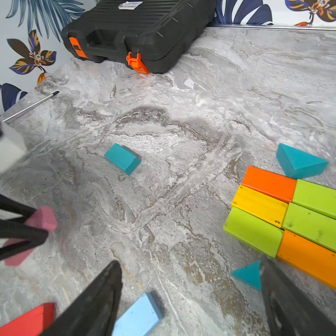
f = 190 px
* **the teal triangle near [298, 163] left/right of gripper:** right
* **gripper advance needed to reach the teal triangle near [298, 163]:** 15 centimetres
